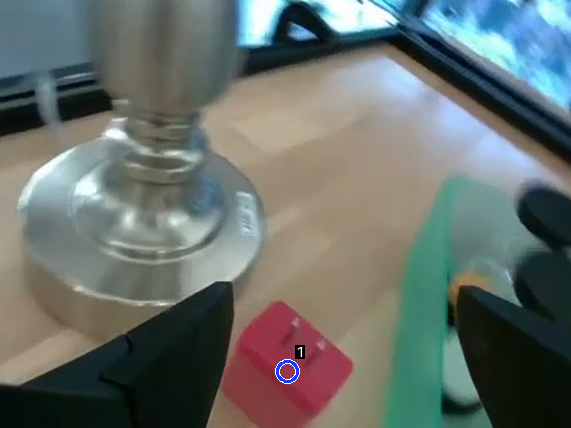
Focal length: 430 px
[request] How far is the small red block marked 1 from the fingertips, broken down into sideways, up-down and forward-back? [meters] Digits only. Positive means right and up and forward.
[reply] [-0.016, -0.058, +0.047]
